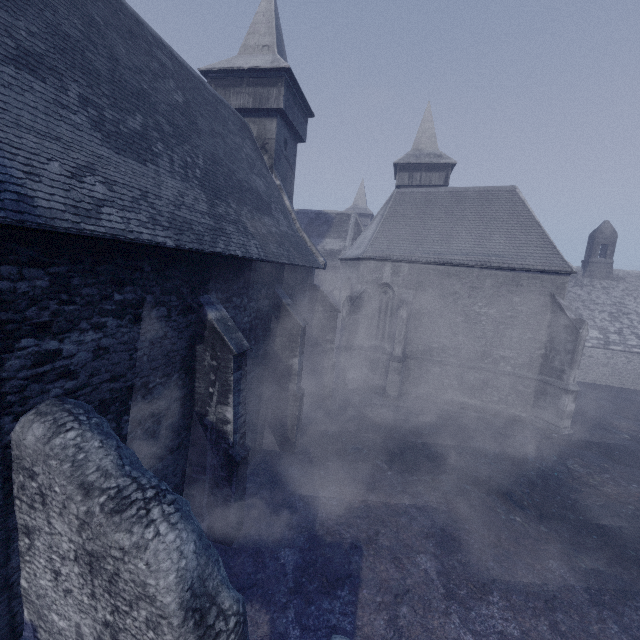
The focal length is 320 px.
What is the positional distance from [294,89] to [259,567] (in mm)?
18646

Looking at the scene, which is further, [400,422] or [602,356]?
[602,356]

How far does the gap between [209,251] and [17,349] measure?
3.53 m

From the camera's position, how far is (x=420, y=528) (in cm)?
877

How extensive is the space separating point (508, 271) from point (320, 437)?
12.0m

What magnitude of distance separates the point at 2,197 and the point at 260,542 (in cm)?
836

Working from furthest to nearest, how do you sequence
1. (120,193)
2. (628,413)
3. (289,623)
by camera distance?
(628,413) > (289,623) > (120,193)

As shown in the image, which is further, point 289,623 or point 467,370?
point 467,370

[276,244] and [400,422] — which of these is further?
[400,422]

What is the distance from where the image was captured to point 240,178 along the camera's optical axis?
36.3 feet

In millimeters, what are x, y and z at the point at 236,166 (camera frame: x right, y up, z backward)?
(-2925, 5378, -11211)

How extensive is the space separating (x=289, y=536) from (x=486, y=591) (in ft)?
15.2

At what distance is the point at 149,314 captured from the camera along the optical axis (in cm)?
581

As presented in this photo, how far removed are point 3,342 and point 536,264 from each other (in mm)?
18292

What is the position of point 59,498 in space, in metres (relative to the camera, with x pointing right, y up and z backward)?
(-3.00, -2.06, -3.69)

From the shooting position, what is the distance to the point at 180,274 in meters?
6.48

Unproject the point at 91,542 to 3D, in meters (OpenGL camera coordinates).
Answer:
(-2.56, -2.49, -3.58)

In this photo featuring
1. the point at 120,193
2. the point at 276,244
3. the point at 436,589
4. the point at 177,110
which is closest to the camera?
the point at 120,193

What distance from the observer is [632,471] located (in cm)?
1259

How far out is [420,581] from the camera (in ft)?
23.7

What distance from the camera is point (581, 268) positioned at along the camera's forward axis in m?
29.3

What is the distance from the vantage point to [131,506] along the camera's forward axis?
12.0ft

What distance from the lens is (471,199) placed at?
18359 millimetres
